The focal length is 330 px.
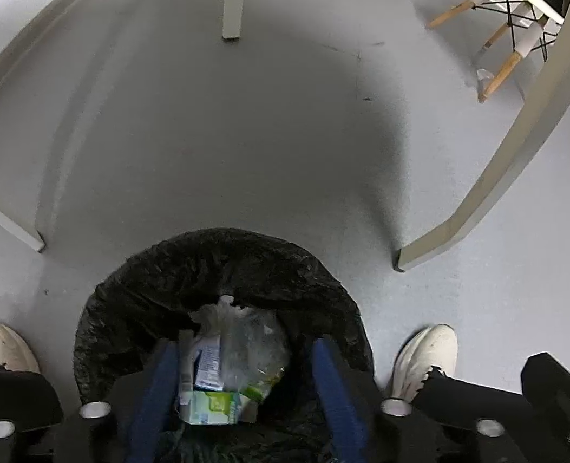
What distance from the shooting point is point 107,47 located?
0.666 metres

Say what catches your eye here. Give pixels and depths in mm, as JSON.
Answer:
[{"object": "green carton", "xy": [211, 409], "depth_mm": 390}, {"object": "blue box", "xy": [208, 364], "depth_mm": 406}, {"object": "trash bin", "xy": [116, 312], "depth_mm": 245}]

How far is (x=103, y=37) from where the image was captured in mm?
679

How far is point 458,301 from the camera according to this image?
1.963 ft

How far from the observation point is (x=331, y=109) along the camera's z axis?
2.290 feet

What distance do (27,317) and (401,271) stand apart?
26.51 inches

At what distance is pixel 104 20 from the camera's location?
2.319ft

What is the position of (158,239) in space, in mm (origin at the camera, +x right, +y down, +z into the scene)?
(-207, 10, 522)

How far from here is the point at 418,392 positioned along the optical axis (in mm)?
414

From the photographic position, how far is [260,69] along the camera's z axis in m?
0.706

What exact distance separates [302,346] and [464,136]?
0.731 m

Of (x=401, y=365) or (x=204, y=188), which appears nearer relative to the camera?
(x=401, y=365)

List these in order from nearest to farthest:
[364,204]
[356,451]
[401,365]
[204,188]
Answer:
[356,451], [401,365], [204,188], [364,204]

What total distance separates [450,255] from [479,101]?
598 mm

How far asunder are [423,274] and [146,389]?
604 millimetres

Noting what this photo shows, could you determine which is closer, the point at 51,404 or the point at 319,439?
the point at 319,439

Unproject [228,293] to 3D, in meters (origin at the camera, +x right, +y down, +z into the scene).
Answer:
(-0.071, 0.078, 0.412)

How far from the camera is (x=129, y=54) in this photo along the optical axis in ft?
2.183
